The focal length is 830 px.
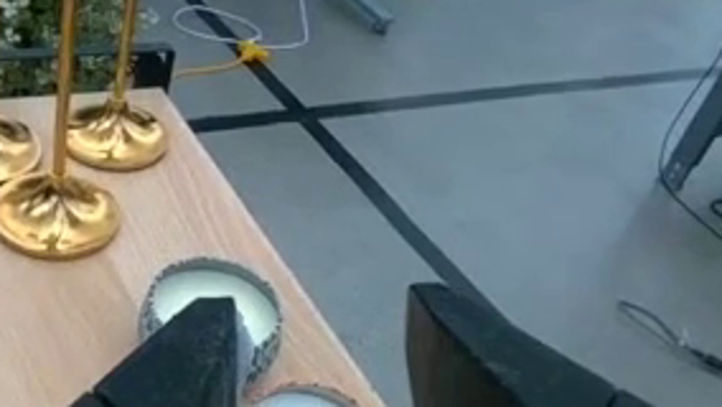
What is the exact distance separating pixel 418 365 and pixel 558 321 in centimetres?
206.4

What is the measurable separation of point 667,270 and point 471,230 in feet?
1.85

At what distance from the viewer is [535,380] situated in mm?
79

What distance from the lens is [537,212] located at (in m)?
2.47

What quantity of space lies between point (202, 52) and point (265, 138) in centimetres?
52.1

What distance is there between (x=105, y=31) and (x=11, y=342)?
30.7 cm

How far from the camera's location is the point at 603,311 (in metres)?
2.18

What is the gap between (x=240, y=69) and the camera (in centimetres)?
268.2

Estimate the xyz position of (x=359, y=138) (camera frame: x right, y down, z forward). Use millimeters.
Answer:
(-14, -199, 2525)

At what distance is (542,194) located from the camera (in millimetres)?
2555

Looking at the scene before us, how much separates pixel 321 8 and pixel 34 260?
2982 mm

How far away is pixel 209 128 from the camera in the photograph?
2353 millimetres

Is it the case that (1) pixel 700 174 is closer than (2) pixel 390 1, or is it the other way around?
(1) pixel 700 174

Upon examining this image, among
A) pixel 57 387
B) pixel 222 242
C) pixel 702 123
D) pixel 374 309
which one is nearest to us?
pixel 57 387

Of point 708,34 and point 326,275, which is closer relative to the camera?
point 326,275

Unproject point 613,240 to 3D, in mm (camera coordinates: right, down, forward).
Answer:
(706, 102, 2470)

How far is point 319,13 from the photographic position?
3.21 metres

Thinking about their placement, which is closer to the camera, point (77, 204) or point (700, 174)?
point (77, 204)

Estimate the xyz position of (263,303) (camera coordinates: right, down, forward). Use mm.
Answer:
(-45, 44, 364)

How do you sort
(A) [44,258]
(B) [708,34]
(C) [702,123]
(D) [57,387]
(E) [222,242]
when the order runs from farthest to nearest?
(B) [708,34] → (C) [702,123] → (E) [222,242] → (A) [44,258] → (D) [57,387]

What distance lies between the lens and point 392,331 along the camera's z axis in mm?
1882

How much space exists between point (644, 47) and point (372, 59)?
1442mm

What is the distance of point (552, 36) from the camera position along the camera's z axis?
3.62 m
